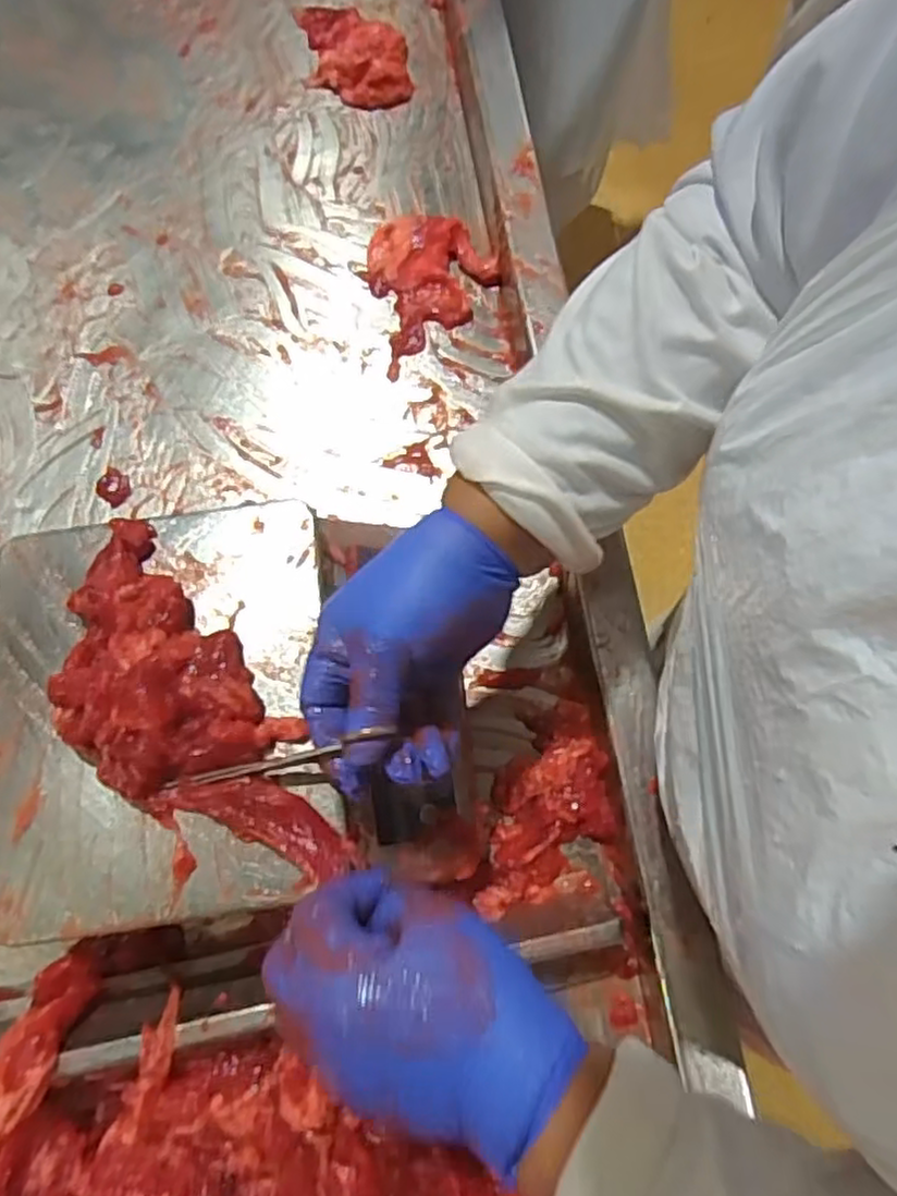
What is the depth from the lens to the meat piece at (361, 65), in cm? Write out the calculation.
Opposite edges: (309, 82), (412, 82)
Real span across the line of sight ≈ 9.0 cm
Apparent span = 412 - 309 = 103 px
Focal length ≈ 750 px
Distance = focal length × real span / apparent span = 750 × 9.0 / 103 = 65.5 cm
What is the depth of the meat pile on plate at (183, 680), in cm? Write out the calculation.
Opposite edges: (94, 558), (346, 869)
Real span across the line of sight ≈ 21.3 cm
Apparent span = √((346 - 94)² + (869 - 558)²) = 400 px
Distance = focal length × real span / apparent span = 750 × 21.3 / 400 = 39.9 cm
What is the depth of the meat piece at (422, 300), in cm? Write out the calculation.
Opposite edges: (388, 367), (501, 279)
Real span across the line of sight ≈ 11.9 cm
Apparent span = √((501 - 388)² + (367 - 279)²) = 143 px
Distance = focal length × real span / apparent span = 750 × 11.9 / 143 = 62.4 cm
